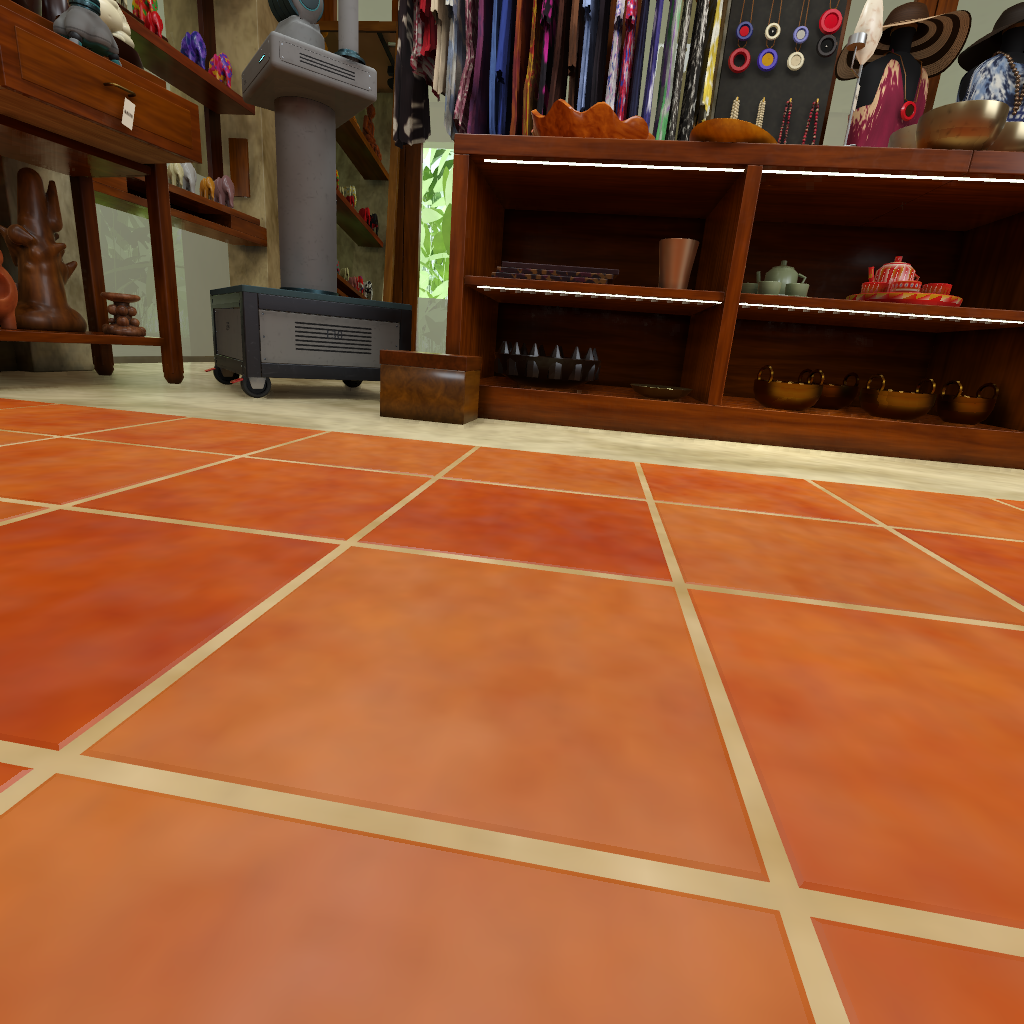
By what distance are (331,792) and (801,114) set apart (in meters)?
3.179

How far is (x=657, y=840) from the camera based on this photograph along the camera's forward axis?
23.3cm

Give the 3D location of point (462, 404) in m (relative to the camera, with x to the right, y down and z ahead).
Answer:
(-0.122, -0.264, 1.389)

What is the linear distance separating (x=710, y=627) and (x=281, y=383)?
2.057 m

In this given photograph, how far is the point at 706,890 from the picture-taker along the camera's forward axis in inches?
8.40

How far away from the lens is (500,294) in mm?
1686

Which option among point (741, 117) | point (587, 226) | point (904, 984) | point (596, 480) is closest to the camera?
point (904, 984)

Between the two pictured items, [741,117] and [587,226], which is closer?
[587,226]

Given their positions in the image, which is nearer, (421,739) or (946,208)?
(421,739)

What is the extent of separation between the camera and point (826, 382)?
189.7 centimetres

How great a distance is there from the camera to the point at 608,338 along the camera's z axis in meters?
1.963

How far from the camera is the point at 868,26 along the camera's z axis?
122.0cm

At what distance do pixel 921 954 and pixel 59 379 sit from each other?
2184mm

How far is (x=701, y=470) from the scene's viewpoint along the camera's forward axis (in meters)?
1.046

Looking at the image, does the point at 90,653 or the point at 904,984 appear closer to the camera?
the point at 904,984

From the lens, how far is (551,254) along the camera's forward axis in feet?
6.294

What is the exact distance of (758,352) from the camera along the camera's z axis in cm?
190.4

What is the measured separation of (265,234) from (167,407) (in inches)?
85.18

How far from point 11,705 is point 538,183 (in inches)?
66.31

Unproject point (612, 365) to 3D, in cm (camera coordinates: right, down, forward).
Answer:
(35.3, -51.4, 198.4)

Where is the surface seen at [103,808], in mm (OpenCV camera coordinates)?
(-164, 119, 227)

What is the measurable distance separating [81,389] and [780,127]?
9.402ft

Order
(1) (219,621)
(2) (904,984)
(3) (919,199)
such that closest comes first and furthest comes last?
(2) (904,984)
(1) (219,621)
(3) (919,199)
